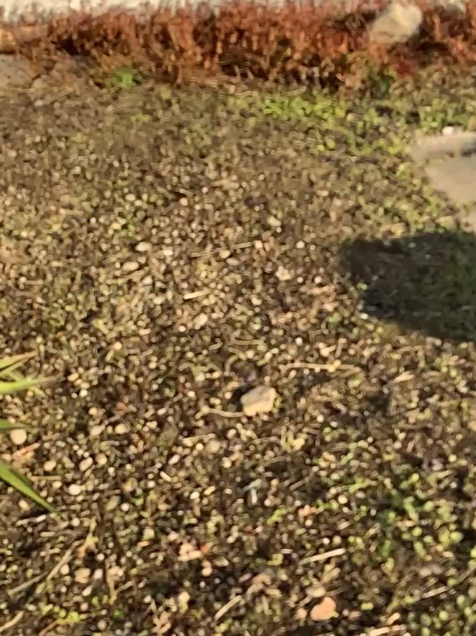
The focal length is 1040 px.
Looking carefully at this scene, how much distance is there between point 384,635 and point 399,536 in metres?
0.27

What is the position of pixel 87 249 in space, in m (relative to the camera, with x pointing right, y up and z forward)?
(-0.47, 0.21, 3.25)

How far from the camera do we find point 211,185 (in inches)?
147

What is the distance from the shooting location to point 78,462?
2216 millimetres

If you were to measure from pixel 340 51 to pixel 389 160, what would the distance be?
1.15 meters

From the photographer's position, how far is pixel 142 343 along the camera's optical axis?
270 cm

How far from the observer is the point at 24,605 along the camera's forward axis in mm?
1841

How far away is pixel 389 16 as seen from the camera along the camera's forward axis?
5031mm

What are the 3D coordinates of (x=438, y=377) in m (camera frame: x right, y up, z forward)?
(0.48, -0.14, 2.50)

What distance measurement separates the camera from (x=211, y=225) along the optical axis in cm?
341

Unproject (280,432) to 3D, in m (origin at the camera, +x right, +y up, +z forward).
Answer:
(0.09, -0.25, 2.29)

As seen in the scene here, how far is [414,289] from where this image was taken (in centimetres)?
296

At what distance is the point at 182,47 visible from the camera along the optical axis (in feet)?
16.6

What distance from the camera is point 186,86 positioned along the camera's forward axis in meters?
4.87
